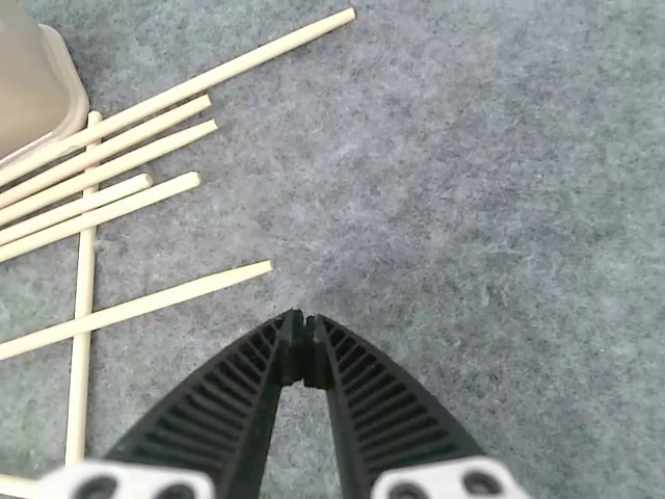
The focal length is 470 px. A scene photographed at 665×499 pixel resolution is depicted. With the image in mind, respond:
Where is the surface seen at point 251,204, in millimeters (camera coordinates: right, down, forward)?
(-35, -17, 178)

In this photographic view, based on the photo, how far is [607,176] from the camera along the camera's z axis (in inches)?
6.26

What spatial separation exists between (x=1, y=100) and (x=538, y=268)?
202 mm

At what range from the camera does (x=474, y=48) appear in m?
0.182

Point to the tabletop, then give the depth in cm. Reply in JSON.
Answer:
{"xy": [499, 208], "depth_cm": 16.2}

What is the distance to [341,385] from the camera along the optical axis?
9.9cm

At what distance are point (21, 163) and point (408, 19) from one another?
169mm

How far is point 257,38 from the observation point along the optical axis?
202mm

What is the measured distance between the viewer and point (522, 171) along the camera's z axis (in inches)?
6.47

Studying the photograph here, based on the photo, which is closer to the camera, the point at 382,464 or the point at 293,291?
the point at 382,464

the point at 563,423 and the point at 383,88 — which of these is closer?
the point at 563,423

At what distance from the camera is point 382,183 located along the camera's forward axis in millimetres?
172

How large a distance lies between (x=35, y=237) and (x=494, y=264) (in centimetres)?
17.1

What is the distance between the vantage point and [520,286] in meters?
0.153

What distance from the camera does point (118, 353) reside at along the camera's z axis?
0.169 metres

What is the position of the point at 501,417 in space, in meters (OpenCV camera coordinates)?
(0.048, 0.051, 0.143)

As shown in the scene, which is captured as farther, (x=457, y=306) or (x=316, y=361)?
(x=457, y=306)

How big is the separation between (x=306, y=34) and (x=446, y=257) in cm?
10.8
